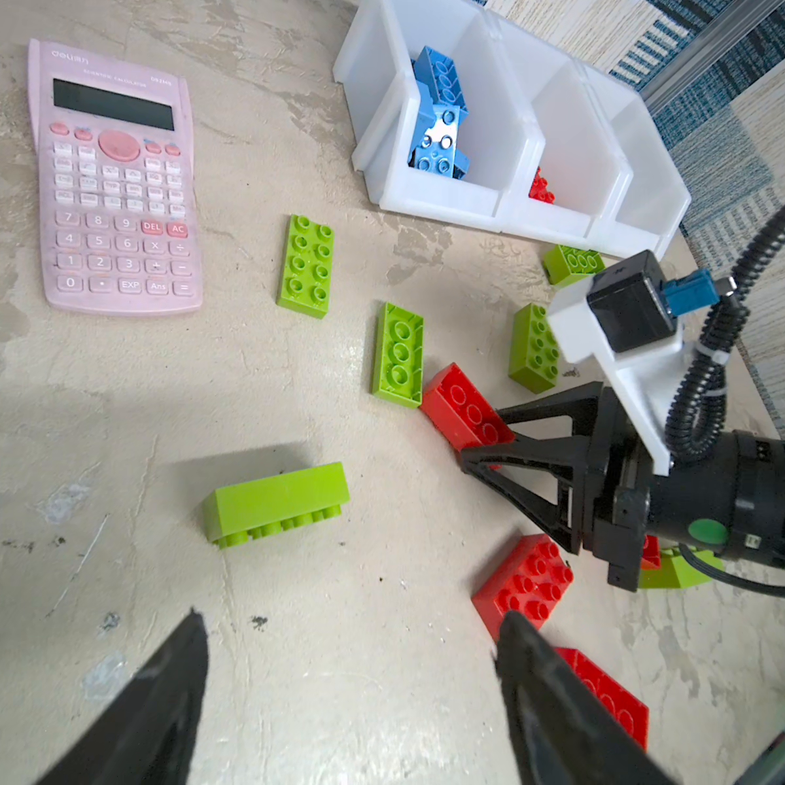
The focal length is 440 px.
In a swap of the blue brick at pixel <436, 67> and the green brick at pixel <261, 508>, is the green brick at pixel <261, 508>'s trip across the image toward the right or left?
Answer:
right
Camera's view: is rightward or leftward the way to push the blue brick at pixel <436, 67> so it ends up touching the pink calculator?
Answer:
leftward
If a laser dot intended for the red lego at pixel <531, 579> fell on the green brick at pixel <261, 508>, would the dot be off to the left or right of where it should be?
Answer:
left
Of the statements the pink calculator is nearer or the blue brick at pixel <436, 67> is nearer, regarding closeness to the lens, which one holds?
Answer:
the pink calculator is nearer
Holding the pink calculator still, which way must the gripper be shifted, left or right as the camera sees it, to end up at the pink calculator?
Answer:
left
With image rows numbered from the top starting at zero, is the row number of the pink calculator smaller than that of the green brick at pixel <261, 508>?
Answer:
yes
